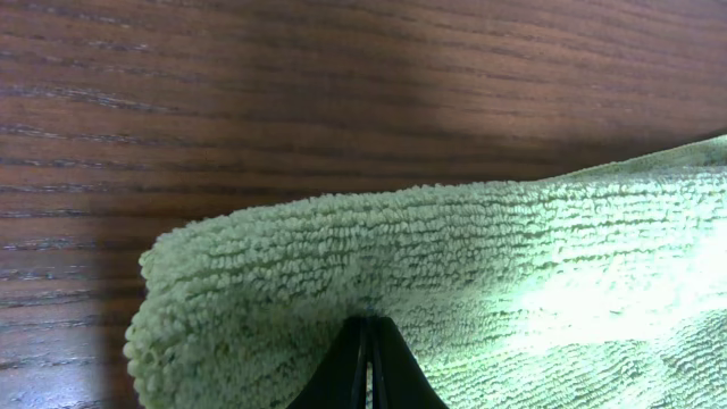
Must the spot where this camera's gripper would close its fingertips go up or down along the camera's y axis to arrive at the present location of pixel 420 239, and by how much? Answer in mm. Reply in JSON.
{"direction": "up", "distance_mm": 25}

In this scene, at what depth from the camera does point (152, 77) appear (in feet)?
0.264

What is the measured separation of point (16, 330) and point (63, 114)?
4.4cm

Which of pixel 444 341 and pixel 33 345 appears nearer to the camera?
pixel 33 345

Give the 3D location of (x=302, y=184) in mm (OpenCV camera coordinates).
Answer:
(-16, -5, 94)

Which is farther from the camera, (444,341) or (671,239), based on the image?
(671,239)

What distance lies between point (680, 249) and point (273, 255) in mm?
133

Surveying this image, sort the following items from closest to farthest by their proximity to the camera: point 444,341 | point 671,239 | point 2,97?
1. point 2,97
2. point 444,341
3. point 671,239

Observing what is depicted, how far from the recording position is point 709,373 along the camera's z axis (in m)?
0.137

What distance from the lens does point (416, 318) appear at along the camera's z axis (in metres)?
0.093

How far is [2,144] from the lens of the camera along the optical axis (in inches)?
2.79

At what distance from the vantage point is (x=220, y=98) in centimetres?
8.6

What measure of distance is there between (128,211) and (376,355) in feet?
0.200

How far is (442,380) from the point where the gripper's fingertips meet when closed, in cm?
2.6

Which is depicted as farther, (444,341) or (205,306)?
(444,341)

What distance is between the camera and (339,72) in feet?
0.319

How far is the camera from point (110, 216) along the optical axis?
0.078 m

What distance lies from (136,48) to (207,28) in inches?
0.62

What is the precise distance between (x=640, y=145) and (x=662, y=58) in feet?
0.129

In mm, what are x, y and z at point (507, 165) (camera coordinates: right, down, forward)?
(45, -13, 119)

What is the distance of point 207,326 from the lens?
0.074 metres

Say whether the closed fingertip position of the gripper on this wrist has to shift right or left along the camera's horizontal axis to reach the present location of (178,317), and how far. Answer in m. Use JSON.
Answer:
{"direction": "left", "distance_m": 0.036}

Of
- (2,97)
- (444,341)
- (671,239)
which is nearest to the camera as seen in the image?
(2,97)

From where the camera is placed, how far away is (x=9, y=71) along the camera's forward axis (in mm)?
71

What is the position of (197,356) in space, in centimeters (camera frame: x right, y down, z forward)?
(-3.4, 3.1, 7.4)

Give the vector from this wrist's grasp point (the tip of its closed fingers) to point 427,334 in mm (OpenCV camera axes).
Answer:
(17, 0, 0)
